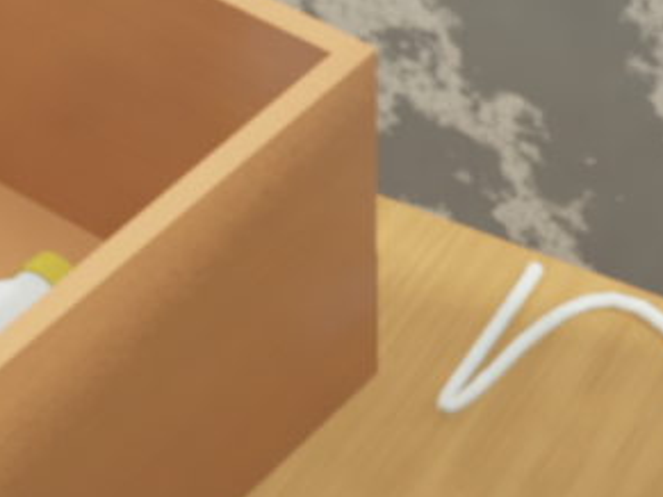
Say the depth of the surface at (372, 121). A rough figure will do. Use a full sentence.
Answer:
In this image, the depth of the surface at (372, 121) is roughly 1049 millimetres.
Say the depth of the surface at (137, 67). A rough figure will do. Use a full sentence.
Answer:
In this image, the depth of the surface at (137, 67) is roughly 1110 millimetres.
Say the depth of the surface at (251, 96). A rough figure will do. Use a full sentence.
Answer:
In this image, the depth of the surface at (251, 96) is roughly 1073 millimetres.
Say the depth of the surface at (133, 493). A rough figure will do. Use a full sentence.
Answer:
In this image, the depth of the surface at (133, 493) is roughly 1022 millimetres.
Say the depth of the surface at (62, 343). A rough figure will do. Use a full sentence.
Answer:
In this image, the depth of the surface at (62, 343) is roughly 939 millimetres.
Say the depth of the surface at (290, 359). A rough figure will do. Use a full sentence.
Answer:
In this image, the depth of the surface at (290, 359) is roughly 1077 millimetres.
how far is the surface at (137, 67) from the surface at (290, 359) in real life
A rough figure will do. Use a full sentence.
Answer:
The distance separating the surface at (290, 359) and the surface at (137, 67) is roughly 133 millimetres.
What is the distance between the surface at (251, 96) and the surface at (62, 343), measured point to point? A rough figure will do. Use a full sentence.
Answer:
The 3D distance between the surface at (251, 96) and the surface at (62, 343) comes to 172 millimetres.
